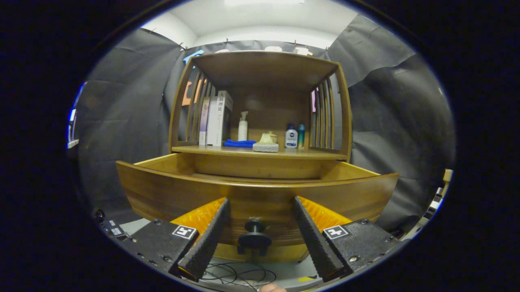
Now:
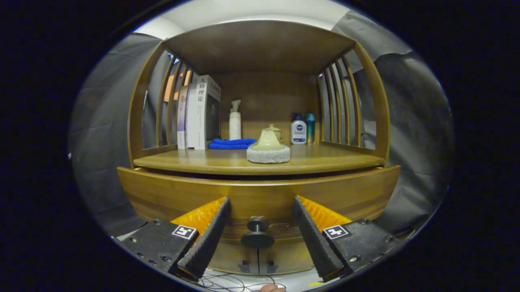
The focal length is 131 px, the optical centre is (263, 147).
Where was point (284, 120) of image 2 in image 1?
[281, 129]
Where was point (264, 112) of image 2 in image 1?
[265, 122]
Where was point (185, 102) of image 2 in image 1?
[207, 110]
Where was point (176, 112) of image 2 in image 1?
[198, 116]
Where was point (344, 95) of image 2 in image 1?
[325, 110]
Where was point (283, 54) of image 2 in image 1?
[283, 77]
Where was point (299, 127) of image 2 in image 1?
[291, 134]
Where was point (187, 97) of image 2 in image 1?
[209, 106]
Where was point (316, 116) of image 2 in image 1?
[306, 126]
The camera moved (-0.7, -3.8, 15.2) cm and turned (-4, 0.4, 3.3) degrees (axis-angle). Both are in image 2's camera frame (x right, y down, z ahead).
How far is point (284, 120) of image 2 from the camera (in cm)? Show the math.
Match in image 1: (281, 129)
Lens distortion: small
Corrected for the turn = (281, 129) rotated by (4, -0.4, -3.3) degrees = (279, 119)
Disparity in x = 279 − 284 = -5 px, too small to triangulate
Estimated depth ≈ 50.8 cm
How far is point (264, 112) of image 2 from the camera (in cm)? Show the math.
Match in image 1: (265, 122)
Lens distortion: too large to triangulate
Estimated depth ≈ 50.4 cm
